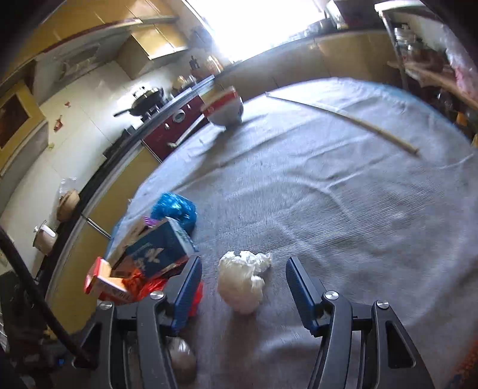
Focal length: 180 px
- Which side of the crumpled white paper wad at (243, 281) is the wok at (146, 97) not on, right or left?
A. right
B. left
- A. right
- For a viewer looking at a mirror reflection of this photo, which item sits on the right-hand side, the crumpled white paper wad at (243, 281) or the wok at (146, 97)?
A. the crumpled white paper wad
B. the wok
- B. the wok
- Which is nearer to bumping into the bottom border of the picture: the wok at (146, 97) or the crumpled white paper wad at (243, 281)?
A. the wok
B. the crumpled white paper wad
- B. the crumpled white paper wad
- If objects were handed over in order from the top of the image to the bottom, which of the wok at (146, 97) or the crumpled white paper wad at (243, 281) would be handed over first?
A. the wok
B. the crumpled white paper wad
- A. the wok
